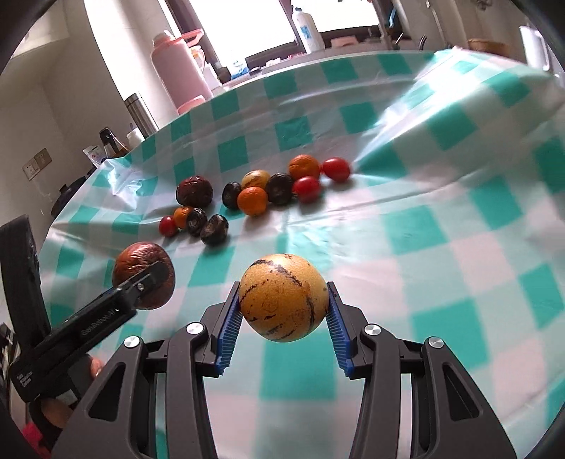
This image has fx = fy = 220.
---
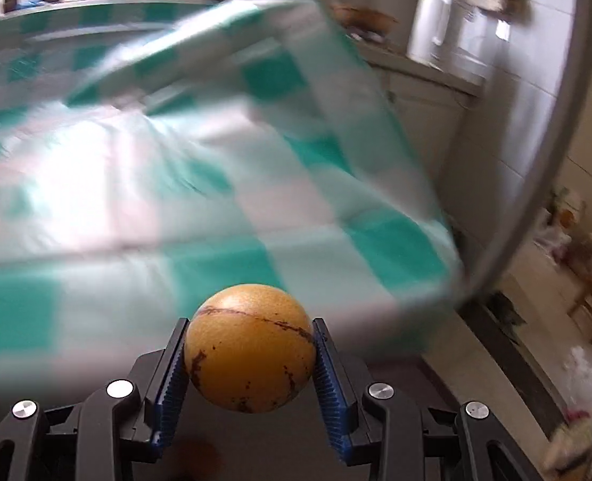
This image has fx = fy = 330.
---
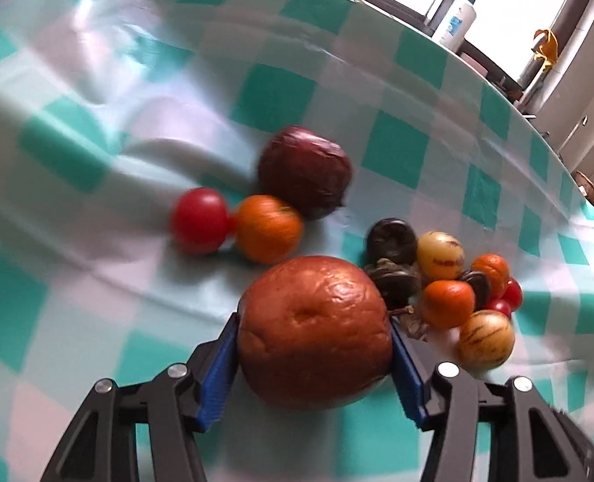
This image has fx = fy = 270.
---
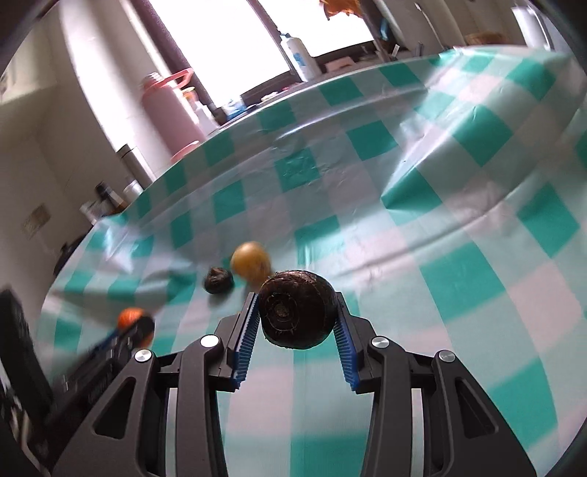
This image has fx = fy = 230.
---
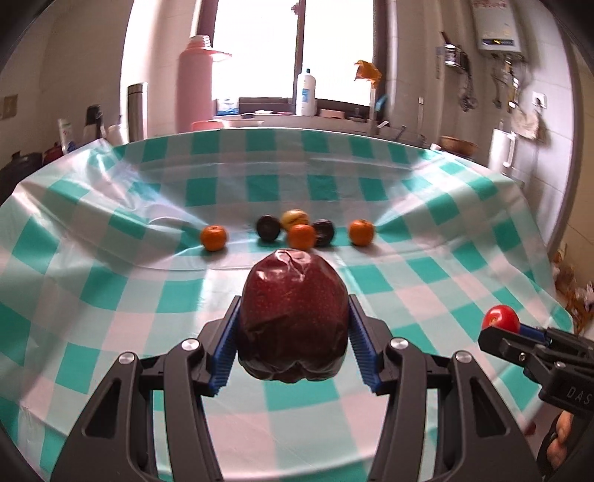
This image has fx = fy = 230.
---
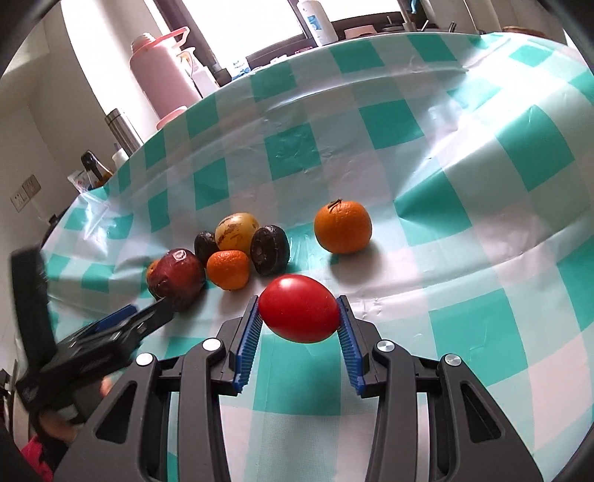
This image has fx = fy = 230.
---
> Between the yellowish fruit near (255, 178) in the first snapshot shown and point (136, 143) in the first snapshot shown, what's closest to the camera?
The yellowish fruit near (255, 178) in the first snapshot shown.
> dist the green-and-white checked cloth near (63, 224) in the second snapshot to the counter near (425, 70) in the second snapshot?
Around 98.4 centimetres.
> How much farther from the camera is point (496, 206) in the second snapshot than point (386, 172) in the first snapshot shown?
73.4 centimetres.
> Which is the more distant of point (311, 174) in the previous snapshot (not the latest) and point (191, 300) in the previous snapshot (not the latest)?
Point (311, 174) in the previous snapshot (not the latest).
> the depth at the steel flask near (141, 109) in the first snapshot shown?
Around 52.1 centimetres.
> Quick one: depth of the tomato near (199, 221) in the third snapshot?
Around 13.7 centimetres.
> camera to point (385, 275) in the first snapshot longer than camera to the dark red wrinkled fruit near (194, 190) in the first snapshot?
No.
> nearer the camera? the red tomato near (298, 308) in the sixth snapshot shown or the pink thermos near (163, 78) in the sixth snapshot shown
The red tomato.
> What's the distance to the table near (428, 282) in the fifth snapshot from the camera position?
Around 27.7 centimetres.
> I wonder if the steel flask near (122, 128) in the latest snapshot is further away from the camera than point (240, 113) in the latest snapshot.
Yes.
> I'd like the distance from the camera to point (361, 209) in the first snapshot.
Around 22.9 centimetres.
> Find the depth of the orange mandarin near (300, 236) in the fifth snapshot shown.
Around 31.7 centimetres.
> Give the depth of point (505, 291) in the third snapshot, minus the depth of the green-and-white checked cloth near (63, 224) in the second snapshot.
3.1 centimetres.
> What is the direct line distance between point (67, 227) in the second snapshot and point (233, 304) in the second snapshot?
Around 13.6 centimetres.
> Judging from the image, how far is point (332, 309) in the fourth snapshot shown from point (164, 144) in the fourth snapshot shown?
Around 68.2 centimetres.
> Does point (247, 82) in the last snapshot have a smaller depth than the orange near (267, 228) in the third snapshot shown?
No.
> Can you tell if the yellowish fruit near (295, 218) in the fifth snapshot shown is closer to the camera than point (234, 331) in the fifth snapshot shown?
No.
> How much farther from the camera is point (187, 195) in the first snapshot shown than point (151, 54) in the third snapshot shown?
16.9 centimetres.
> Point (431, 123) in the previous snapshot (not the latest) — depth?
Around 97.4 centimetres.
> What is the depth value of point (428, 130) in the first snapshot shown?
Around 20.2 centimetres.
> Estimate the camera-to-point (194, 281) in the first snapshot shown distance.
Around 24.1 centimetres.
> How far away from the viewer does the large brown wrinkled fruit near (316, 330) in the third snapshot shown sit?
Around 8.0 centimetres.
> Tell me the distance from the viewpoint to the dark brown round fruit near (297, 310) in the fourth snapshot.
Around 10.4 centimetres.
